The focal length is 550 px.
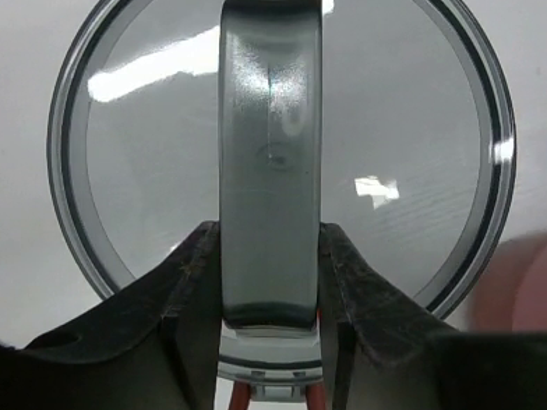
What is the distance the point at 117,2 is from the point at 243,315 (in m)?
0.10

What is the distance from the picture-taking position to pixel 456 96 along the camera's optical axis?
0.16 m

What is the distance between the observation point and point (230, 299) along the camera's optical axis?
0.432 ft

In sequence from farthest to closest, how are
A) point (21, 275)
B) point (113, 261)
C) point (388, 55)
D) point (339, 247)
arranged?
1. point (21, 275)
2. point (113, 261)
3. point (388, 55)
4. point (339, 247)

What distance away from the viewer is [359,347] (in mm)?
66

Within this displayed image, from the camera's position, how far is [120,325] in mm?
81

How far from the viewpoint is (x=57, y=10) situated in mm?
455

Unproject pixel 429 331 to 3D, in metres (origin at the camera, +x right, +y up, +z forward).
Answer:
(0.022, -0.018, 0.077)

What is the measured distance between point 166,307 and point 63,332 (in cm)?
1.6

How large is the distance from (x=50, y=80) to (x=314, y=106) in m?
0.38

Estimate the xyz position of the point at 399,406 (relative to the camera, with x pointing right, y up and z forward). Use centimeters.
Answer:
(1.1, -1.8, 4.9)

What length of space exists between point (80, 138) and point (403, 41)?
0.11 meters

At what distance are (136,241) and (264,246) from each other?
0.07 meters

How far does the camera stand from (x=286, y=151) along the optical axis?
12.7 cm

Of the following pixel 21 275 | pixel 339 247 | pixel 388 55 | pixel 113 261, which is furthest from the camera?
pixel 21 275

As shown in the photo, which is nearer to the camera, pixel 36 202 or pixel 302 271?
pixel 302 271

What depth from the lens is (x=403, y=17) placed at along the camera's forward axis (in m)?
0.16

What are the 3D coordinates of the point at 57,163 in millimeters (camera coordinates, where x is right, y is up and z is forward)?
(-68, 13, 175)

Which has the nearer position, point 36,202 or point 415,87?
point 415,87

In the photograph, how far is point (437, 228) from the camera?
16.8 cm

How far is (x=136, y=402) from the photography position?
0.196 feet

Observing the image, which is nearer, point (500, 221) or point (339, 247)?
point (339, 247)

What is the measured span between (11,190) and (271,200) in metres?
0.37
